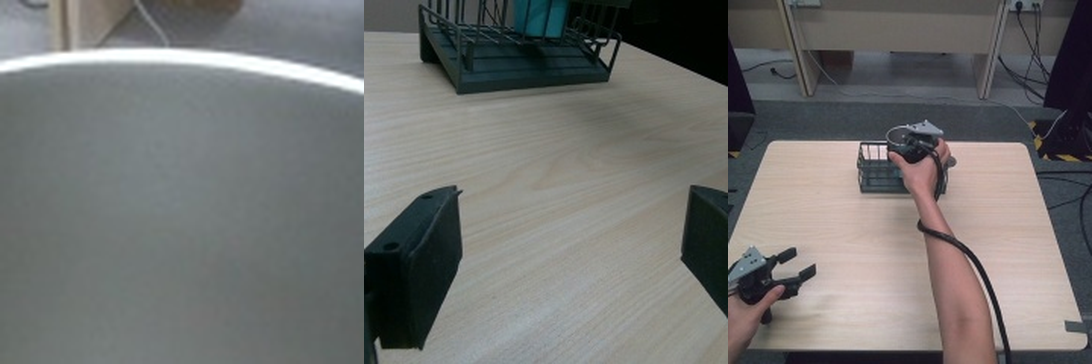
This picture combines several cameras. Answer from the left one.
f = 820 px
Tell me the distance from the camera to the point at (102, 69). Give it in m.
0.12
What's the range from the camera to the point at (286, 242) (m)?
0.12
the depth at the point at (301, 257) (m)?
0.12
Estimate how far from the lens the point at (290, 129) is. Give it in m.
0.12
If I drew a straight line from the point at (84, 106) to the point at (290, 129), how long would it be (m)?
0.03
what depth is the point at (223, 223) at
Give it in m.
0.13
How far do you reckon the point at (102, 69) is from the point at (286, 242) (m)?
0.04
